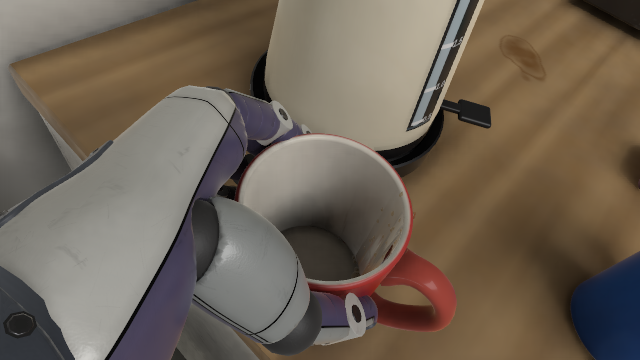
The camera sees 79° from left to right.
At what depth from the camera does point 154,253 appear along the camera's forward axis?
0.078 m

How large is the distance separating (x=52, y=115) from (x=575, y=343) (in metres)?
0.433

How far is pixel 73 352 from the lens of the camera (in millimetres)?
63

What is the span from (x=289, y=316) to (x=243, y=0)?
0.427 metres

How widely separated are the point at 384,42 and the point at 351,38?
0.020m

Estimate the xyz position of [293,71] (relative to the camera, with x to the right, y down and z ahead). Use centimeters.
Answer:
(-1.9, -7.7, 27.7)

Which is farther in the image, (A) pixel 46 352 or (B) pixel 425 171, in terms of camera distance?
(B) pixel 425 171

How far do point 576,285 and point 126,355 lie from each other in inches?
13.30

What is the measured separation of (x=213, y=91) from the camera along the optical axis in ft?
0.430

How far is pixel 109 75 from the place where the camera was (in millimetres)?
346

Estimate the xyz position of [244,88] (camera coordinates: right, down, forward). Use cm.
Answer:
(-7.1, -8.6, 36.7)

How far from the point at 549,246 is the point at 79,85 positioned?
0.420 metres

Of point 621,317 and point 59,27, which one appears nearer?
point 621,317

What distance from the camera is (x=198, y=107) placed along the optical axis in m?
0.119

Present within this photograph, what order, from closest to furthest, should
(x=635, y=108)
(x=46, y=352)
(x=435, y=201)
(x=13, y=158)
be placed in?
(x=46, y=352)
(x=435, y=201)
(x=13, y=158)
(x=635, y=108)

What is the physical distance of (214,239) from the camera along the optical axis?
0.316 ft

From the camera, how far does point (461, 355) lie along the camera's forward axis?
25.7 cm

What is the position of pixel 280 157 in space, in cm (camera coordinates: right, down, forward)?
(-2.0, -1.1, 19.3)

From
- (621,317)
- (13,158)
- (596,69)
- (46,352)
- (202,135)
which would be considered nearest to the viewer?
(46,352)

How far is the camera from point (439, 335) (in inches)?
10.33

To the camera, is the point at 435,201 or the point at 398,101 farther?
the point at 435,201

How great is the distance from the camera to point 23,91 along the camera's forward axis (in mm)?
344

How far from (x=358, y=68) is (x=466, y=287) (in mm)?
177
